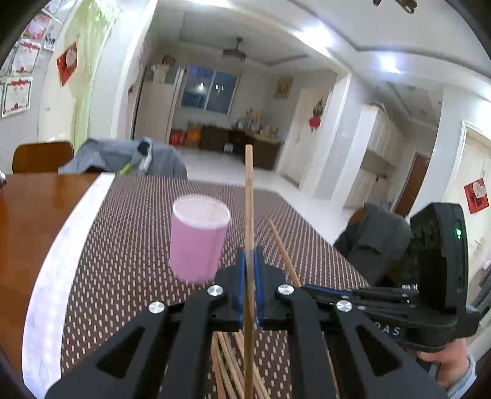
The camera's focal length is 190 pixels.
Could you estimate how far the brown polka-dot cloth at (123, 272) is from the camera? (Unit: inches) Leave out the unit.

8.4

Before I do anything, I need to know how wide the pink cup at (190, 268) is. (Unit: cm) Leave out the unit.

6.9

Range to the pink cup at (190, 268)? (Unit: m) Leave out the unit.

0.235

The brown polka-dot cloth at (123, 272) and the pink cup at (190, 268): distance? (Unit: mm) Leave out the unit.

102

